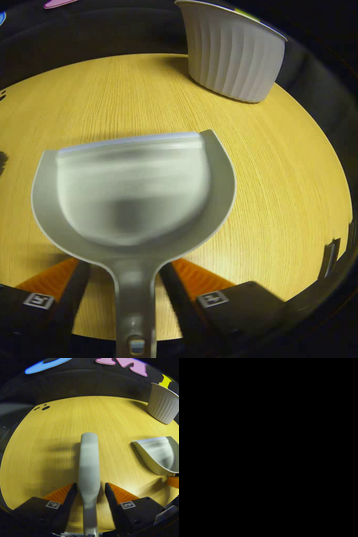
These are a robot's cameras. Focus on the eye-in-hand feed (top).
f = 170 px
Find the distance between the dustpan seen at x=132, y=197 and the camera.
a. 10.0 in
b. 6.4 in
b
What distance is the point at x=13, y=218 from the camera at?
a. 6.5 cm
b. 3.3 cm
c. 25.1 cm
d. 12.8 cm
d
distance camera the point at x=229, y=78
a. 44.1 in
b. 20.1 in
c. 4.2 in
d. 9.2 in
d
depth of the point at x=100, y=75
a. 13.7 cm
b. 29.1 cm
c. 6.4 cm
b
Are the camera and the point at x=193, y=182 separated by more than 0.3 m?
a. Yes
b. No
b
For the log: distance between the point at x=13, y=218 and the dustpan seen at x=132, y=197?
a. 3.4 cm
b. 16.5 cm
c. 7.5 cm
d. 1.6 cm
b
